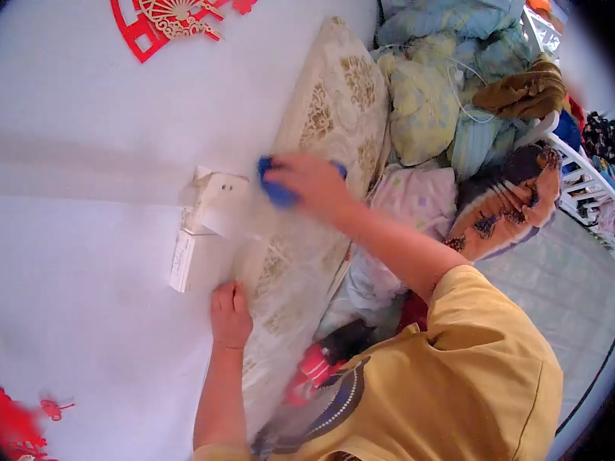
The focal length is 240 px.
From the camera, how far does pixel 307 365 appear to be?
2.936ft

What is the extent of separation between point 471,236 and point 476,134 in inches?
12.42

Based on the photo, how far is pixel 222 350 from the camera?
377mm

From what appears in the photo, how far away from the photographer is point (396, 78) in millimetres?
550

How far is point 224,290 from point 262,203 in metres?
0.171

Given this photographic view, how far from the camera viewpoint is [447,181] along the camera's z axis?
2.227ft

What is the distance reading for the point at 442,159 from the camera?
2.195ft

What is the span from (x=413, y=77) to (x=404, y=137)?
19.7cm

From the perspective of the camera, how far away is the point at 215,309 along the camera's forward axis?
0.391 m

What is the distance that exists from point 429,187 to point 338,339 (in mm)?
698

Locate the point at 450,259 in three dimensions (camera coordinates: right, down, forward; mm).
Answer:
(226, 45, 322)

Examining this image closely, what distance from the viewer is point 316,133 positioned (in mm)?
422

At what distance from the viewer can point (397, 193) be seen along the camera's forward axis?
0.735 meters

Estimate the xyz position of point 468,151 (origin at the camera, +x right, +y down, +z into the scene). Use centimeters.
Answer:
(51.6, -24.5, 59.3)

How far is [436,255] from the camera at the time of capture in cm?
32.7

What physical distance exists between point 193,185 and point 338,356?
92.0cm

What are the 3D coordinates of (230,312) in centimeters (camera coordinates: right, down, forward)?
(-13.5, 14.7, 38.8)
